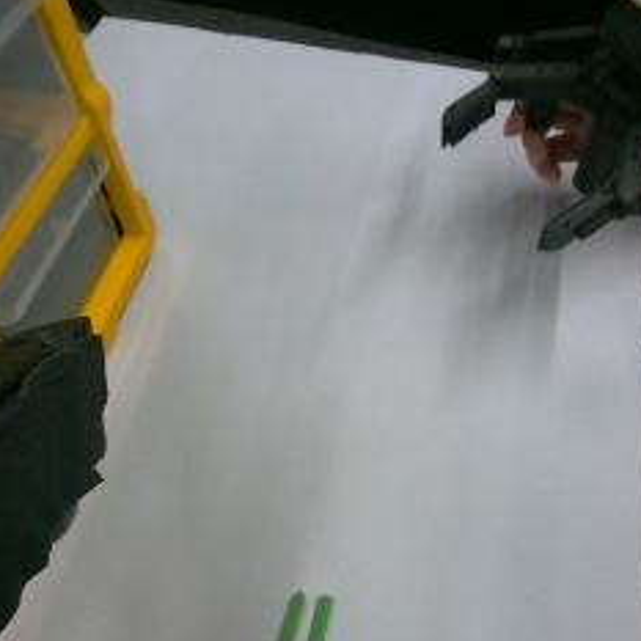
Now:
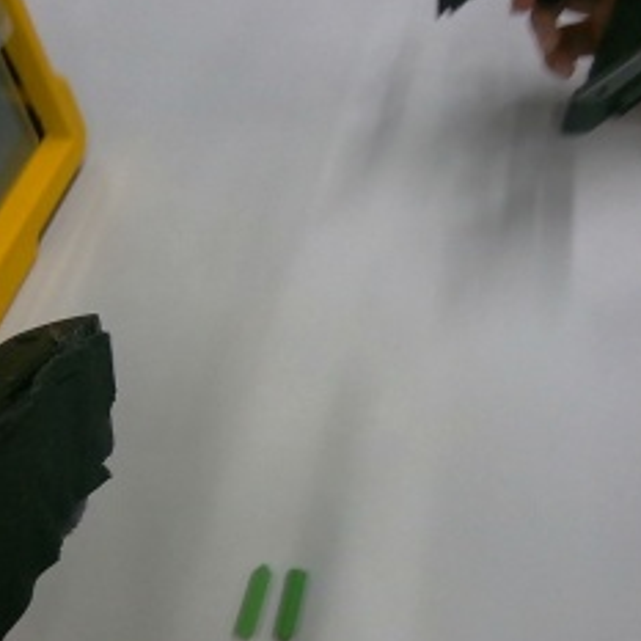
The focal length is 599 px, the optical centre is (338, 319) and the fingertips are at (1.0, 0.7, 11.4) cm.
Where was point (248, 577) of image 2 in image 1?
[287, 601]
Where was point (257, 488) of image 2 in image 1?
[293, 529]
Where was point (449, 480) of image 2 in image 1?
[448, 526]
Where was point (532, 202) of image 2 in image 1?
[523, 288]
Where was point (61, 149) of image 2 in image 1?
[138, 245]
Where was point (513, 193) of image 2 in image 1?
[507, 280]
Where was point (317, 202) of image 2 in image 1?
[345, 284]
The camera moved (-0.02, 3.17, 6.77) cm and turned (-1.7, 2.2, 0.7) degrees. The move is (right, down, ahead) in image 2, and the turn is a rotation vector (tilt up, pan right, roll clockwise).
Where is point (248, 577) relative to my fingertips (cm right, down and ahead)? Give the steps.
Same point in image 1: (287, 601)
Lens distortion: small
With the camera's turn undone = (287, 601) rotated by (1.7, -2.2, -0.7) degrees = (268, 581)
Disparity in x = 268 - 248 = 20 px
Pixels from centre = 268 - 338 = -70 px
Depth = (focal length * move right - pixels from centre * move ahead) / disparity = (599 * (-0.02) - (-70) * 6.77) / 20 = (-11.98 - (-473.9)) / 20 = 461.92 / 20 = 23.1 cm
Right of the camera = (x - centre x) * depth / focal length = (248 - 338) * 23.1 / 599 = -3.5 cm
Down from the camera = (y - centre y) * depth / focal length = (577 - 319) * 23.1 / 599 = 9.9 cm
From the fingertips = (right, down, depth) - fingertips = (-3.5, 9.9, 23.1) - (1.0, 0.7, 11.4) = (-4.5, 9.2, 11.7) cm
Would closing now pinch that exact spot? no
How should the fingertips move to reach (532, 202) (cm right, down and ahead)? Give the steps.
Same point in image 1: (523, 288)
Lens distortion: small
With the camera's turn undone = (523, 288) rotated by (1.7, -2.2, -0.7) degrees = (498, 268)
Disparity in y = 268 - 202 = 66 px
Pixels from centre = 268 - 319 = -51 px
Depth = (focal length * move down - pixels from centre * move ahead) / disparity = (599 * 3.17 - (-51) * 6.77) / 66 = (1898.83 - (-345.27)) / 66 = 2244.1 / 66 = 34.0 cm
Right of the camera = (x - centre x) * depth / focal length = (532 - 338) * 34.0 / 599 = 11.0 cm
Down from the camera = (y - centre y) * depth / focal length = (202 - 319) * 34.0 / 599 = -6.6 cm
From the fingertips = (right, down, depth) - fingertips = (11.0, -6.6, 34.0) - (1.0, 0.7, 11.4) = (10.0, -7.3, 22.6) cm
Would closing now pinch that exact spot? no
